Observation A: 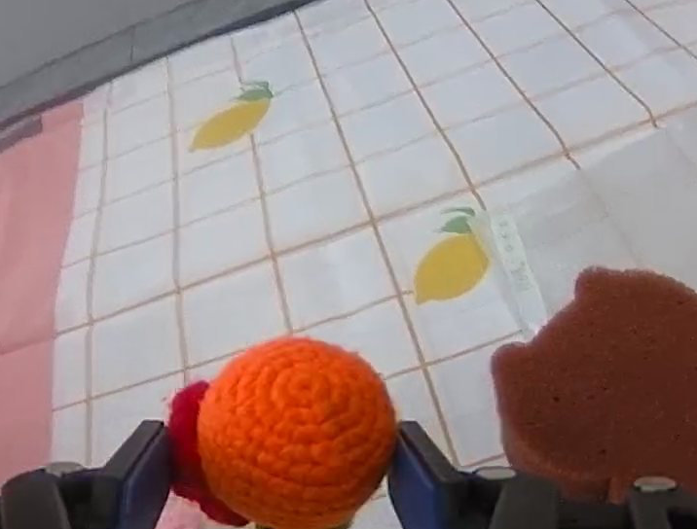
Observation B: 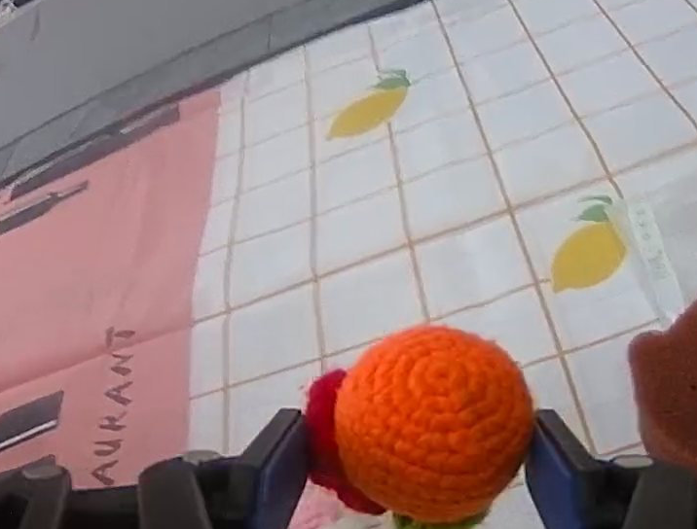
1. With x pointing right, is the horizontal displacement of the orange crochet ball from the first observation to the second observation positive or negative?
positive
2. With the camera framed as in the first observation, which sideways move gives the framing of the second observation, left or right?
left
